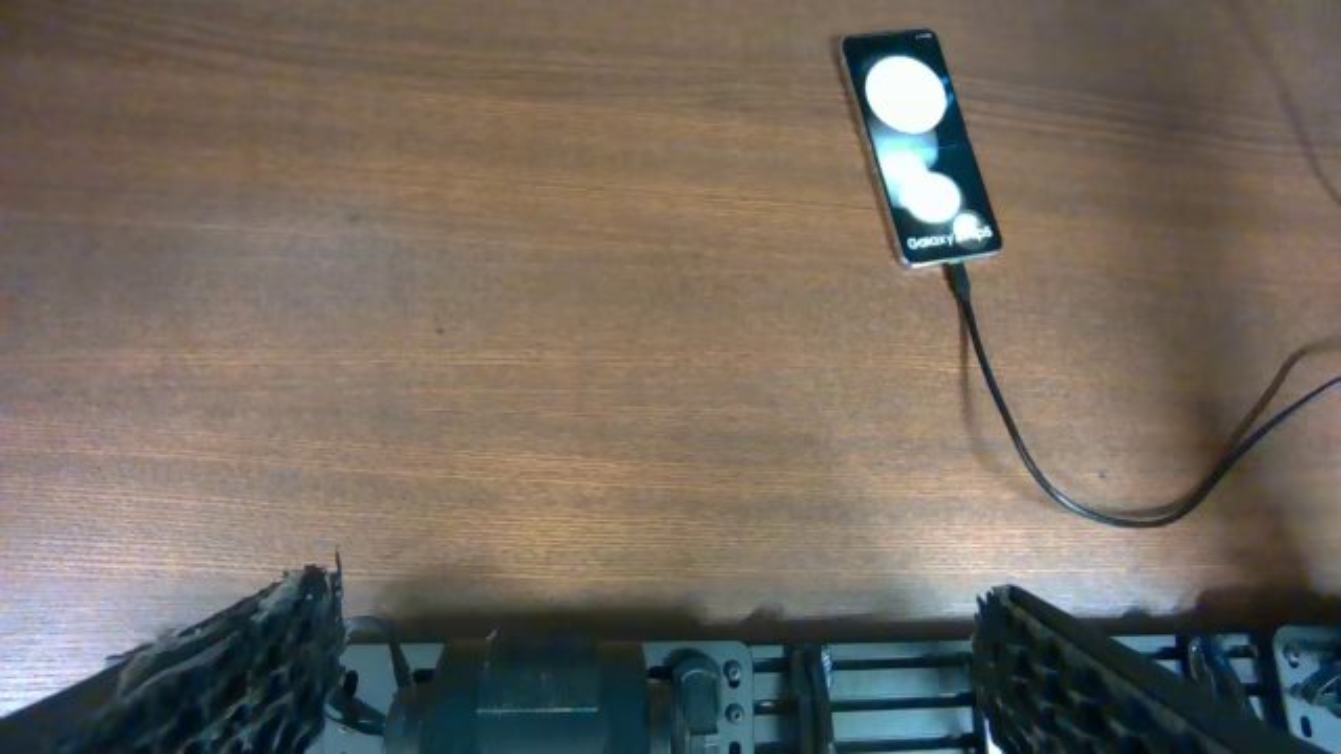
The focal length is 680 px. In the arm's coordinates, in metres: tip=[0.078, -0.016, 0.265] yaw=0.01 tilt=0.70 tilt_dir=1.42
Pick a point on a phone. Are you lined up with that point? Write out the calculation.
Phone: pixel (918, 149)
Where the gripper would land if lowered straight down: (599, 558)
Gap right in the picture ≈ 0.199 m
Gap up in the picture ≈ 0.258 m
Picture right, in the arm's axes = (cos(yaw), sin(yaw)) = (cos(0.01), sin(0.01)) = (1.000, 0.010)
Picture up, in the arm's axes = (-sin(yaw), cos(yaw)) = (-0.010, 1.000)
Move = gap right × picture right + gap up × picture up = 0.199 × (1.000, 0.010) + 0.258 × (-0.010, 1.000) = (0.196, 0.260) m
Goal = tip + move = (0.078, -0.016) + (0.196, 0.260) = (0.274, 0.244) m
Length of the move = √(0.196² + 0.260²) = 0.326 m
Lined up (within 0.02 m)? 0.326 ≥ 0.02, so no
